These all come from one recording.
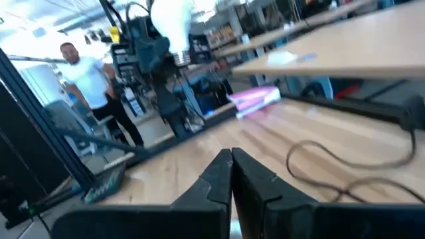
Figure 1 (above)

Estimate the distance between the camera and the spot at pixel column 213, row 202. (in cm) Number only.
5.8

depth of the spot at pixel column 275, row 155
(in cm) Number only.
44.3

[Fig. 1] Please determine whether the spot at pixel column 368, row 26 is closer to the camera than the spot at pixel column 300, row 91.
no

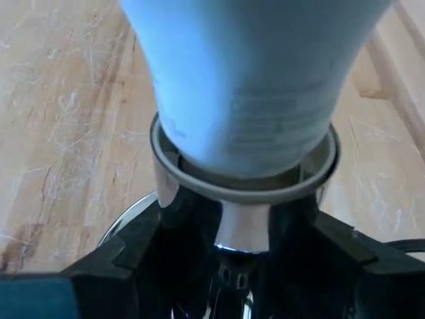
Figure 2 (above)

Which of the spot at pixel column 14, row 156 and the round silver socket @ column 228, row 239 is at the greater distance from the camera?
spot at pixel column 14, row 156

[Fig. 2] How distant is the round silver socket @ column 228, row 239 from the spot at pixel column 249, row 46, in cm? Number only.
4.3

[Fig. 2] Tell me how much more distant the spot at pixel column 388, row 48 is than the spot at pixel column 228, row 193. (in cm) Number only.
19.4

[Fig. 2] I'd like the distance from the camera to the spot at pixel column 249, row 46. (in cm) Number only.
4.7

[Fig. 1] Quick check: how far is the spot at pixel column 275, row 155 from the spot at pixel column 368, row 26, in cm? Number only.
78.1

